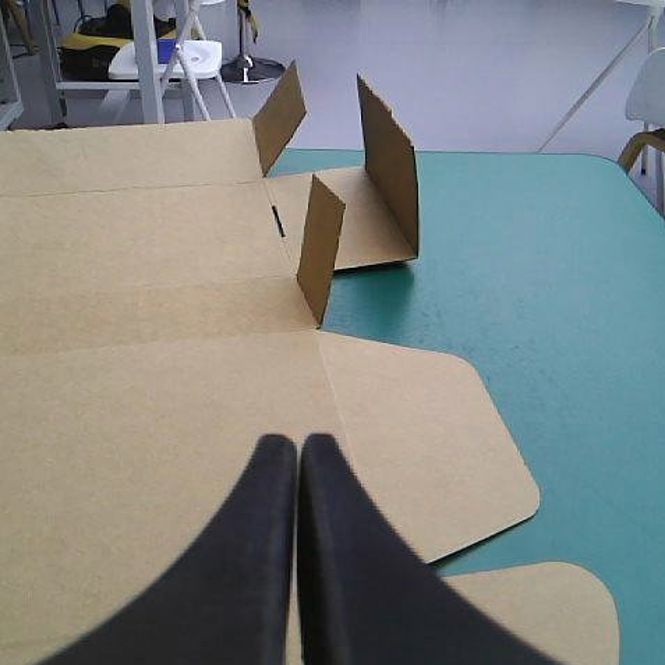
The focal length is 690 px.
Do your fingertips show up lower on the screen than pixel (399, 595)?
no
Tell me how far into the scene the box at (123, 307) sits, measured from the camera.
51 centimeters
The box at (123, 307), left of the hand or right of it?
left
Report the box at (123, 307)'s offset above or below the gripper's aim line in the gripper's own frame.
down by 11 centimeters
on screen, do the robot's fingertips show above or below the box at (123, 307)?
below
